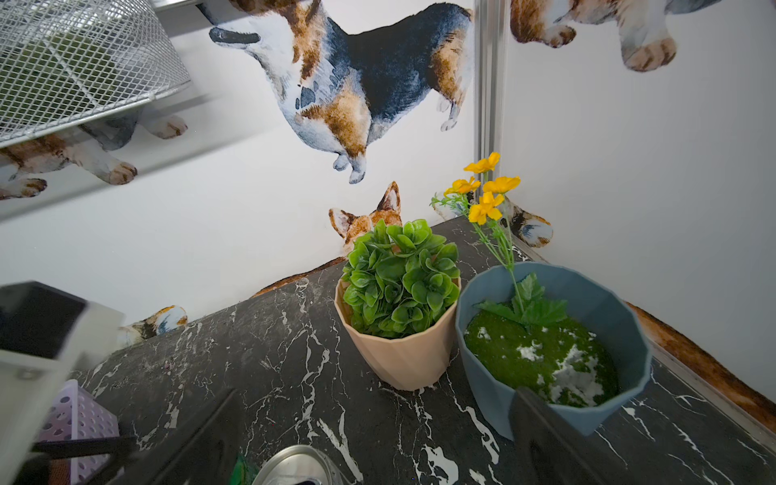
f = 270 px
Quick one: depth of the potted plant near [397, 294]?
A. 55.4 centimeters B. 26.9 centimeters C. 13.0 centimeters
B. 26.9 centimeters
How far should you strafe to line up with the blue pot near [599, 310]?
A. left: 20.0 centimeters B. right: 20.0 centimeters
B. right: 20.0 centimeters
Which of the peach pot near [410, 361] and the purple basket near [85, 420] is closer to the fingertips?
A. the purple basket B. the peach pot
B. the peach pot
remaining fingertip advance to the blue pot near [599, 310]?
A. 49.9 centimeters B. 25.8 centimeters C. 13.4 centimeters D. 96.5 centimeters
C. 13.4 centimeters
